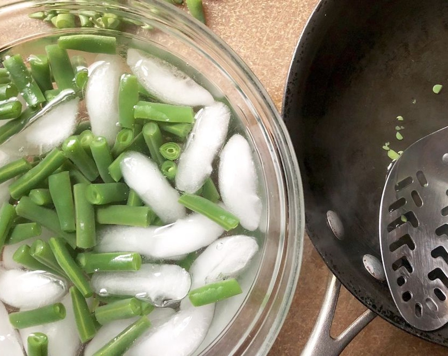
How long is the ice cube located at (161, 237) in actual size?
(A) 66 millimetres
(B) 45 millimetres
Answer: A
